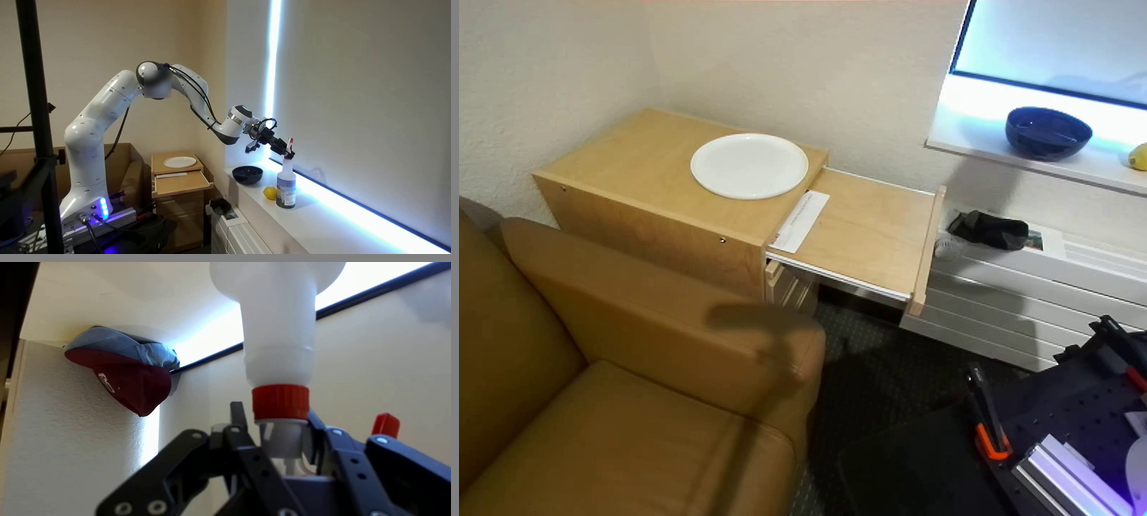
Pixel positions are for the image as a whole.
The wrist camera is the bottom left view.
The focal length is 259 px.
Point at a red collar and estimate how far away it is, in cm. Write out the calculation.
Location: (280, 402)
Opposite edges: (252, 403), (308, 401)
Size in pixels = √((308 − 252)² + (403 − 401)²) = 56 px
True size ≈ 3.2 cm
Depth = focal length × true size ÷ size in pixels = 259 × 3.2 ÷ 56 = 14.8 cm
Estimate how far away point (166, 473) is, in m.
0.093
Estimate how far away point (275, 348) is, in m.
0.147
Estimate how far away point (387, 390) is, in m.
0.362
